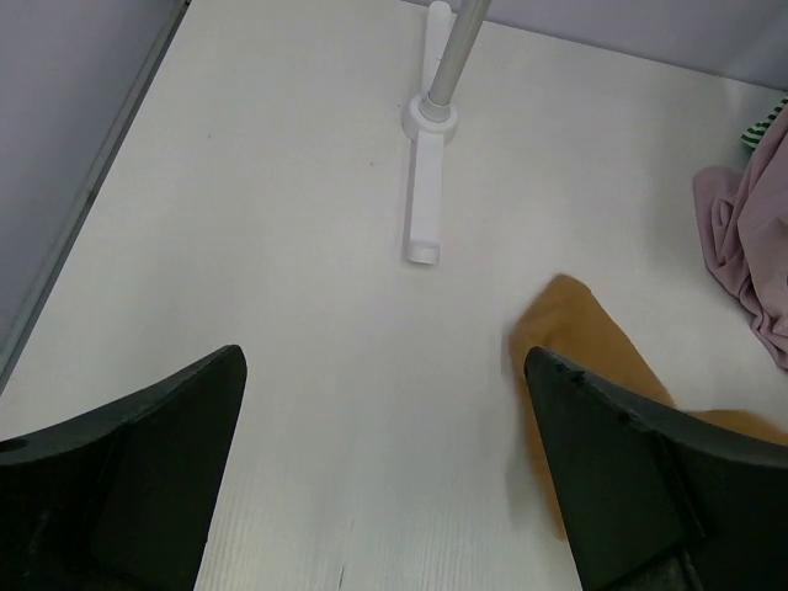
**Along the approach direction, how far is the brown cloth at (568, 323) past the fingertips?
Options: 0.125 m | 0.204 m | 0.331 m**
0.204 m

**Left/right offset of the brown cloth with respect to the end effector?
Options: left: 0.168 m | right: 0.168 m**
right: 0.168 m

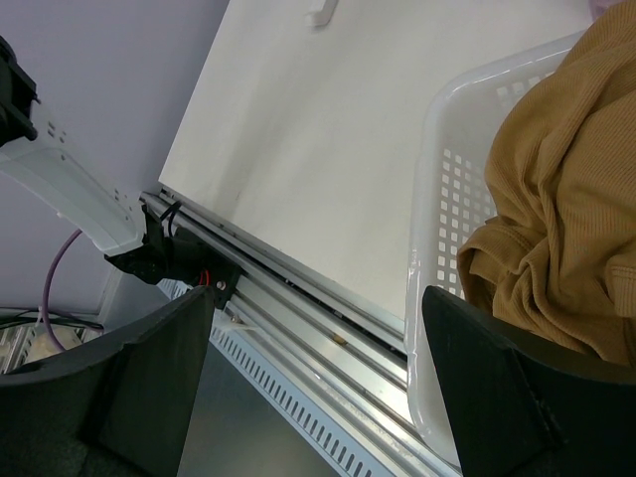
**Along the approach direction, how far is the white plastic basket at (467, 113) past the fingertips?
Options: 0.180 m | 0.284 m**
0.180 m

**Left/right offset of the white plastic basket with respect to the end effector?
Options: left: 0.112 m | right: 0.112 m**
right: 0.112 m

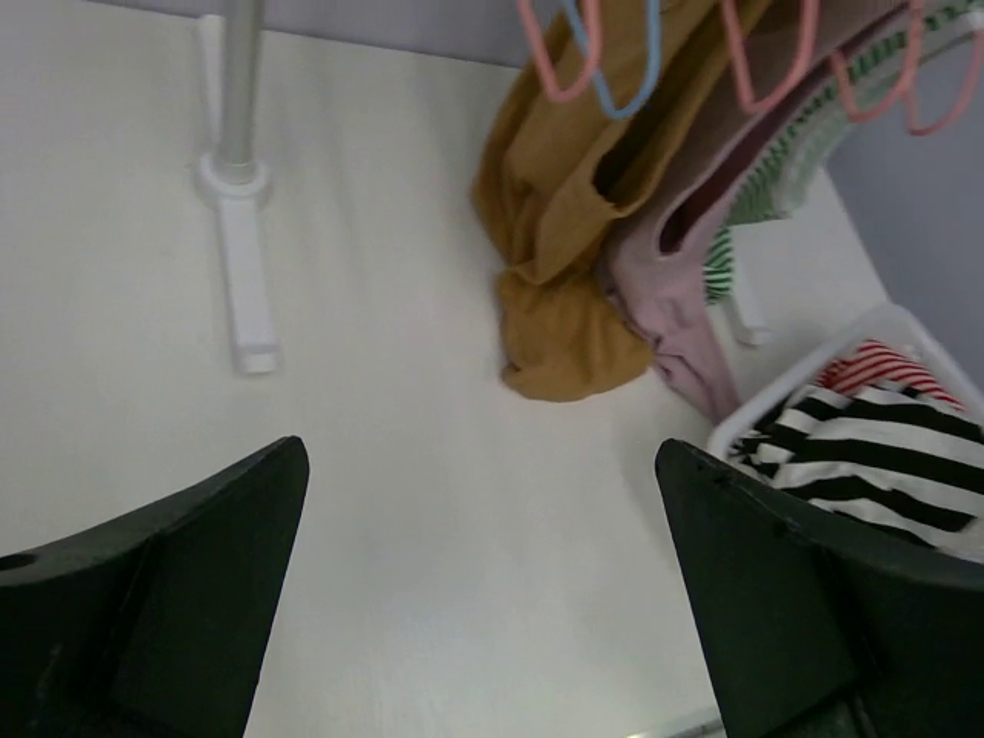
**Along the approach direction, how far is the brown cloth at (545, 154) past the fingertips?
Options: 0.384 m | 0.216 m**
0.384 m

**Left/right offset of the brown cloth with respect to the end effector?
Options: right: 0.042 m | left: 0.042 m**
right: 0.042 m

